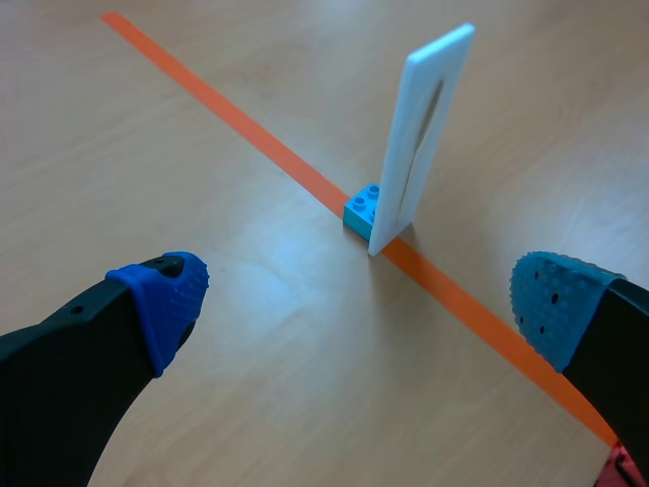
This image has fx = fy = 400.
Q1. Compared to the point at (277, 367), how much farther from the lens is the small teal brick @ (362, 211)?
A1. Roughly 0.039 meters.

Q2. What's the z-distance of the point at (159, 244) from the camera?
A2. Roughly 0.273 meters.

Q3. Verify: the point at (593, 386) has smaller depth from the camera than the point at (32, 247).
A3. Yes.

Q4. the camera and the point at (453, 415) more than 0.3 meters apart?
A4. No.

Q5. Compare the depth of the point at (555, 78) and the point at (610, 411). Which is farther?
A5. The point at (555, 78).

Q6. What is the distance between the small teal brick @ (362, 211) and the point at (32, 247), measured point to point?
A6. Roughly 0.224 meters.

